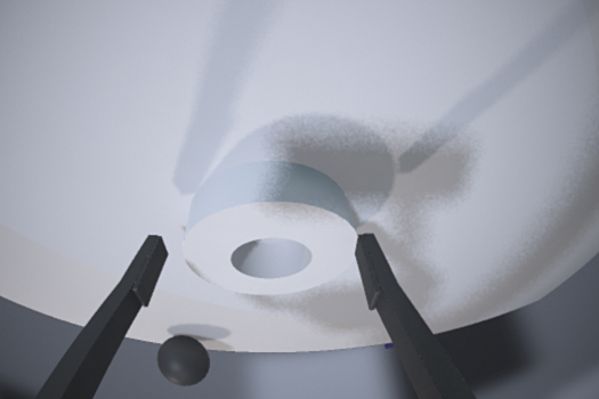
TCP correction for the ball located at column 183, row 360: 9 cm left; 18 cm down.
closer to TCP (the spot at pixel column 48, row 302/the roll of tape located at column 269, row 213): The roll of tape located at column 269, row 213.
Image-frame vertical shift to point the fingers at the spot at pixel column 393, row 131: Up.
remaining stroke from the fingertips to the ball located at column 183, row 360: 2 cm.
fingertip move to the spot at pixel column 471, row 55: 7 cm right; 7 cm up; 1 cm forward.
